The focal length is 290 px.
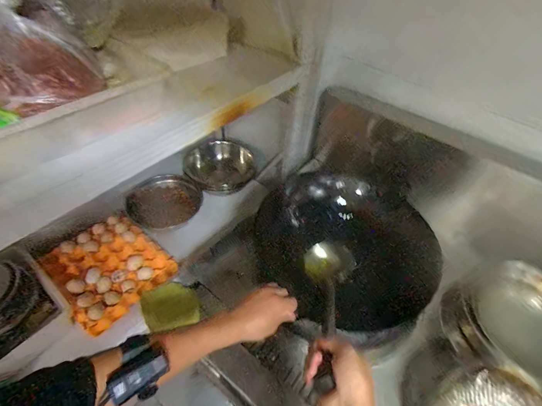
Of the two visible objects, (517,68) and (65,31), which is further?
(517,68)

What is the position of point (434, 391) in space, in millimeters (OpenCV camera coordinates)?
(326, 377, 590)

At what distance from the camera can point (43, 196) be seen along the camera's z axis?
0.487m

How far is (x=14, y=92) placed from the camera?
389 mm

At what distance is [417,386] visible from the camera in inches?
24.11

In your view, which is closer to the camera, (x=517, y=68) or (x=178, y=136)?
(x=178, y=136)

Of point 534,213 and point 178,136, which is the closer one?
point 178,136

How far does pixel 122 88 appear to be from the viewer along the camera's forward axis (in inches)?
18.52

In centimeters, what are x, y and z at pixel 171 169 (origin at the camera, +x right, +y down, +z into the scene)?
(-36.2, -12.4, 107.7)

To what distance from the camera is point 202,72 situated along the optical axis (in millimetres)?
708

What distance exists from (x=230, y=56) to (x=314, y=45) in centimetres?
23.3

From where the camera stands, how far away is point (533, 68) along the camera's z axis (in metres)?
0.680

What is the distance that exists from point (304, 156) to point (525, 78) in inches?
23.96

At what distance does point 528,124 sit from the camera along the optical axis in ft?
2.413

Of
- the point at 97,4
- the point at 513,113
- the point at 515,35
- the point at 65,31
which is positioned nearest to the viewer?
the point at 97,4

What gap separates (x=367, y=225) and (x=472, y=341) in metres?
0.320

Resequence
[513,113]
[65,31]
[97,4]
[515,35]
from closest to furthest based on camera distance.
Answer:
[97,4] → [65,31] → [515,35] → [513,113]

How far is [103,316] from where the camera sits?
0.728m

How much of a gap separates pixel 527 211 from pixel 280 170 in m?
0.718

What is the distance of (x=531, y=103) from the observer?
2.342 feet

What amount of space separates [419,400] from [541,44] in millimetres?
803

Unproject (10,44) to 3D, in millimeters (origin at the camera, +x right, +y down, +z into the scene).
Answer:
(-329, -200, 372)
